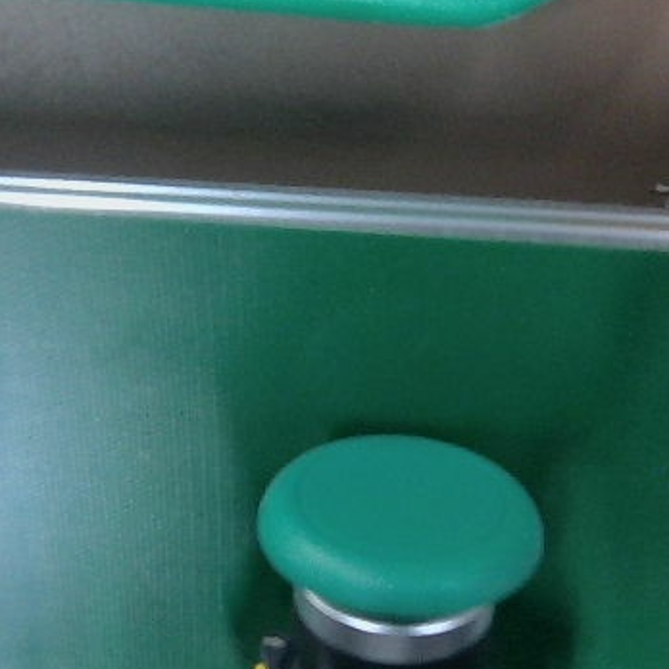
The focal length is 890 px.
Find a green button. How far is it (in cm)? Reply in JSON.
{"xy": [402, 527], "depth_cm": 12.7}
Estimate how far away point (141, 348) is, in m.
0.14
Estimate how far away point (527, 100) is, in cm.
18.1
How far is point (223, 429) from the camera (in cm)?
14.0
